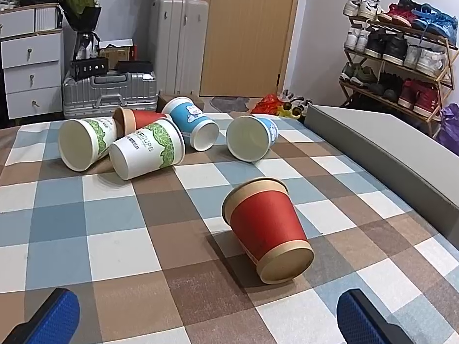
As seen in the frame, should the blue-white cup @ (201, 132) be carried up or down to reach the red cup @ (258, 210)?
Down
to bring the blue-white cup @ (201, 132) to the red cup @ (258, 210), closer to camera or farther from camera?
Closer
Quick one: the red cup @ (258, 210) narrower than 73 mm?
Yes
